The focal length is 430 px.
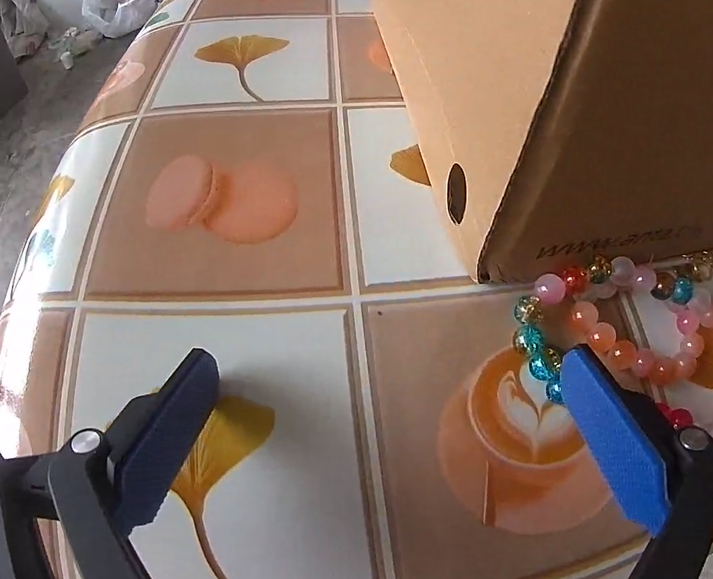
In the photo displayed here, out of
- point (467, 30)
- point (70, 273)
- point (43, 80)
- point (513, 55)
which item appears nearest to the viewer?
point (513, 55)

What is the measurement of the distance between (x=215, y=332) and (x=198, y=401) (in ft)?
0.093

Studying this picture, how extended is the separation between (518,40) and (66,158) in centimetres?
20.4

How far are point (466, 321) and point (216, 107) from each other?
14.6 centimetres

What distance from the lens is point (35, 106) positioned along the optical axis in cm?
94.0

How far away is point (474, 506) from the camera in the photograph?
0.344 ft

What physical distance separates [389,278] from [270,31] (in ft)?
0.584

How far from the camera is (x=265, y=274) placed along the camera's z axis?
139 mm

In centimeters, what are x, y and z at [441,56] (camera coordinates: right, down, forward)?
(2.7, -7.6, 12.3)

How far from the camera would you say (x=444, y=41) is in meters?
0.117

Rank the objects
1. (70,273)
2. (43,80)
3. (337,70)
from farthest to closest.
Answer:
(43,80) → (337,70) → (70,273)

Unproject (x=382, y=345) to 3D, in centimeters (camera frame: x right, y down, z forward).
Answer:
(0.8, 1.7, 12.9)

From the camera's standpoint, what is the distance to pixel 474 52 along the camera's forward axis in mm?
97

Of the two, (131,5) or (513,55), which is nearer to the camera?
(513,55)

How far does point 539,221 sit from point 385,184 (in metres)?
0.072

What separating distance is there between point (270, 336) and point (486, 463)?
0.074m

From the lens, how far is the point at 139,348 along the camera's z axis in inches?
4.87

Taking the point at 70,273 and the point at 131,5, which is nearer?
the point at 70,273

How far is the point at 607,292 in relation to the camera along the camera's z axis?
5.14 inches

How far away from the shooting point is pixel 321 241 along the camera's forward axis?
147mm

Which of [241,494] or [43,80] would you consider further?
[43,80]

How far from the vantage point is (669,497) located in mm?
54

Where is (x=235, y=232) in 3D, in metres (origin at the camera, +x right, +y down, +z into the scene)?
(-0.043, -0.020, 0.147)
